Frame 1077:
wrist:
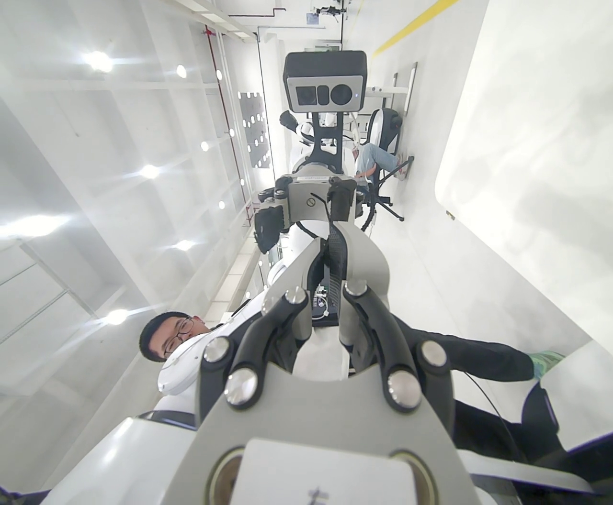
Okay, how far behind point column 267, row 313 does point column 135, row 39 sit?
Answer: 3.9 meters
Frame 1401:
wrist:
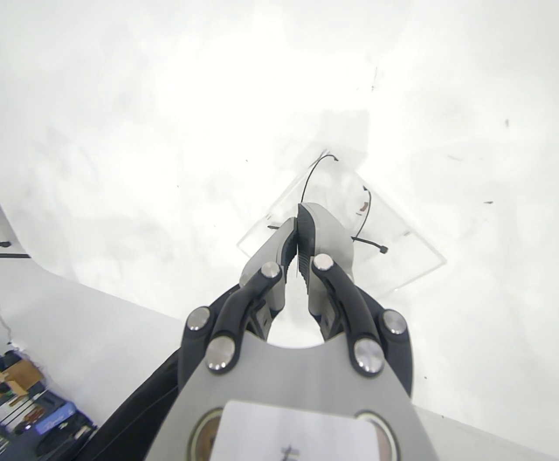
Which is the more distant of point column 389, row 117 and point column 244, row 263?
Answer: Point column 244, row 263
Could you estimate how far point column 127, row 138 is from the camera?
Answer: 0.2 meters
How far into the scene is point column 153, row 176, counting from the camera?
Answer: 0.2 meters
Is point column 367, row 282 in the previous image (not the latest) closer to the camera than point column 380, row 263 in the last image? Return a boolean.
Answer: True
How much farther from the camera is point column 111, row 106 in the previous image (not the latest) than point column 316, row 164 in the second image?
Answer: 3.5 meters
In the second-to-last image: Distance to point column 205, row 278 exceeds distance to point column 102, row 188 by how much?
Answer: 1.9 meters
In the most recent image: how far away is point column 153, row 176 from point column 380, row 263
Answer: 0.2 meters
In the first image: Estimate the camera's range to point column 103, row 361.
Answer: 3.4 meters
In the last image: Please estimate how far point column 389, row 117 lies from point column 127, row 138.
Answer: 0.2 meters
